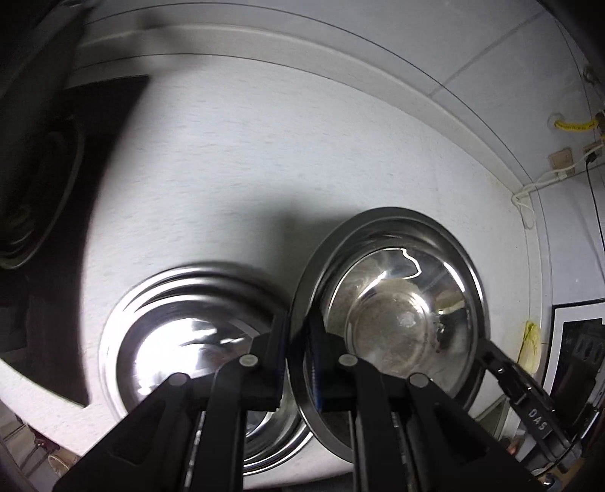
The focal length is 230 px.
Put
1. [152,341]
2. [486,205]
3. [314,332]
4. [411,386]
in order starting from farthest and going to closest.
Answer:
1. [486,205]
2. [152,341]
3. [314,332]
4. [411,386]

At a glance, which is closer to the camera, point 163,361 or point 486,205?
point 163,361

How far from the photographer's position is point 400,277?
0.170 metres

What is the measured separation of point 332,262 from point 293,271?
87 millimetres

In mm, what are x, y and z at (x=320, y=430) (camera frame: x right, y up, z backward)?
(9, -90, -97)

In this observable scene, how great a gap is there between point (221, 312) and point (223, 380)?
0.110 m

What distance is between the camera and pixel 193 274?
0.542 feet

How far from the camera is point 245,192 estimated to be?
8.34 inches

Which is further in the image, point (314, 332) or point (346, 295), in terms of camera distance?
point (346, 295)

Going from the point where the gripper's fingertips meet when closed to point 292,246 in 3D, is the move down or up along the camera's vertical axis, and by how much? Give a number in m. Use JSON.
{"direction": "up", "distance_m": 0.045}

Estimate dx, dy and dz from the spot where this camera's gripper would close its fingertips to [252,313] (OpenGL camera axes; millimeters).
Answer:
(-39, -9, -46)

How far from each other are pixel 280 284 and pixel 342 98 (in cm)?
28.2

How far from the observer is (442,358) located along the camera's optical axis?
0.544 ft

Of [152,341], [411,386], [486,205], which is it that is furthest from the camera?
[486,205]

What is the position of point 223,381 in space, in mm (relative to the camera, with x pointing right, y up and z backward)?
(-26, -41, -66)

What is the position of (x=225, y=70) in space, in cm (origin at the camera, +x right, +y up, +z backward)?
(-10.5, 25.6, -23.0)

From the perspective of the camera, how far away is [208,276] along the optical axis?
0.170 m

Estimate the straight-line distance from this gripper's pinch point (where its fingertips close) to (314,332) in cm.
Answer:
2.9

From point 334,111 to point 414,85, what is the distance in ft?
0.598

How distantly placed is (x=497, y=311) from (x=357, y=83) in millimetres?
489

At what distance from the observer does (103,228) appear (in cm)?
15.7

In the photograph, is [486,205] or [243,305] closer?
[243,305]

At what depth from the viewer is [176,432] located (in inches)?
1.82

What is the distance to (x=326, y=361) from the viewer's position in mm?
82

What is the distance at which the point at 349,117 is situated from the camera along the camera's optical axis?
281 mm

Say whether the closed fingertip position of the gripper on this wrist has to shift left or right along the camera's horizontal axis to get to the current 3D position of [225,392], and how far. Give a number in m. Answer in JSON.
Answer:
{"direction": "left", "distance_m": 0.023}

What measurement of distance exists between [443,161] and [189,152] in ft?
1.342
